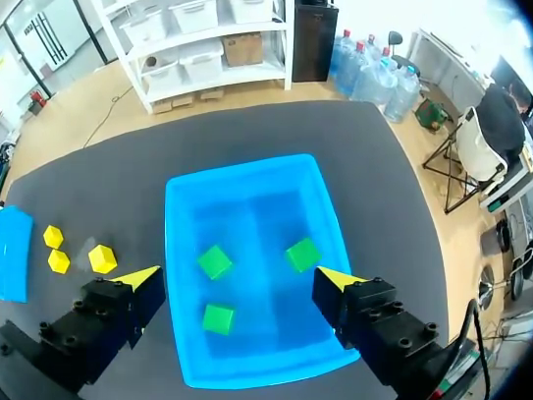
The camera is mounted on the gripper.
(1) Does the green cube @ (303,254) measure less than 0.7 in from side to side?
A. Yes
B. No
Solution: B
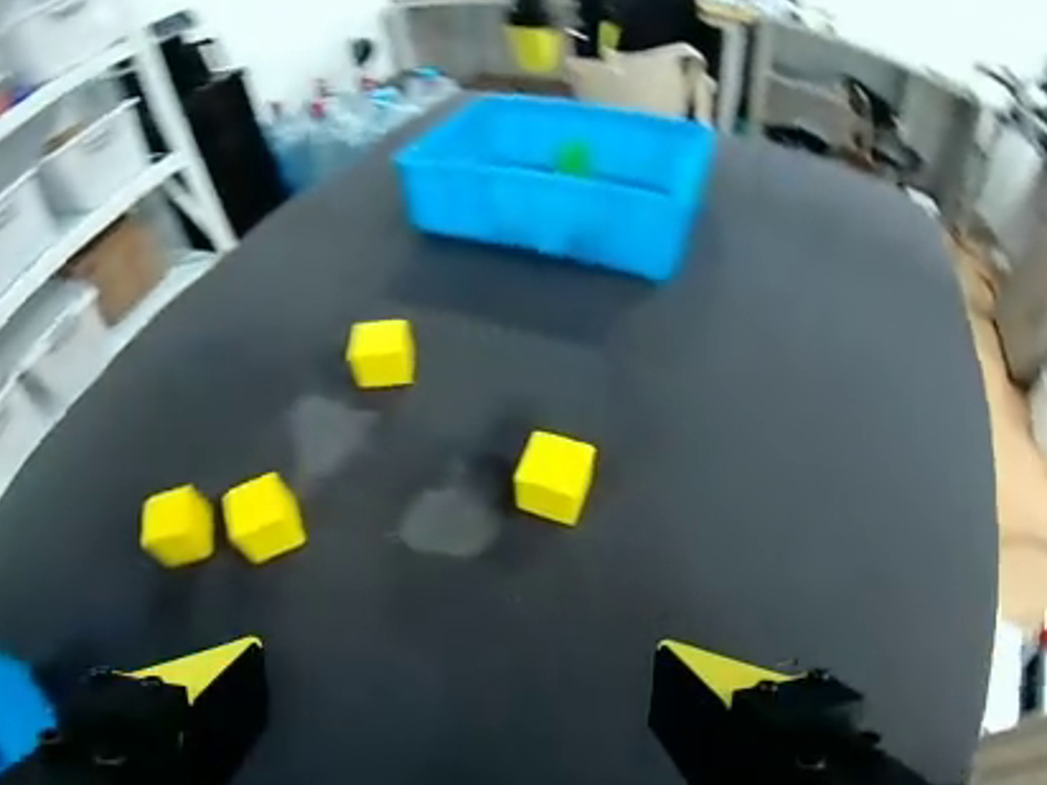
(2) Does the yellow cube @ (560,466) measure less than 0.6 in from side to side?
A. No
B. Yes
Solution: A
